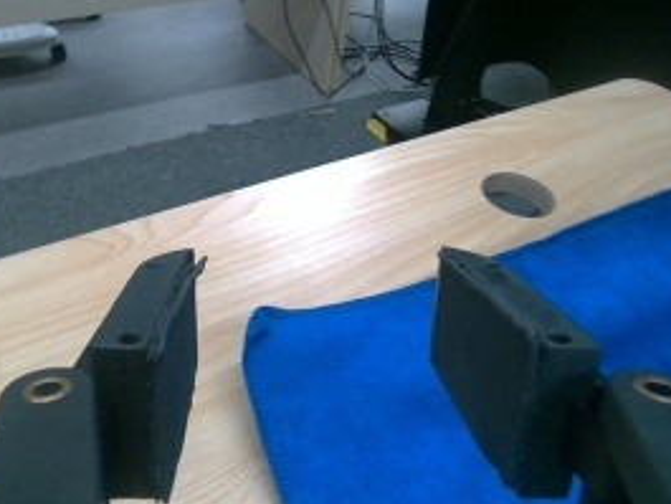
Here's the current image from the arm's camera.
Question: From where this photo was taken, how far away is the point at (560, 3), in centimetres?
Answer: 144.5 centimetres.

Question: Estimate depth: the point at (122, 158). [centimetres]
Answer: 131.2 centimetres.

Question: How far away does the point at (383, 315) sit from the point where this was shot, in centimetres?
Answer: 29.7 centimetres.

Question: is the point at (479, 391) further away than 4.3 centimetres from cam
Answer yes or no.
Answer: Yes.

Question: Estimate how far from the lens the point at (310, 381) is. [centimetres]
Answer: 26.0 centimetres.

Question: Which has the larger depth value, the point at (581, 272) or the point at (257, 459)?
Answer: The point at (581, 272).

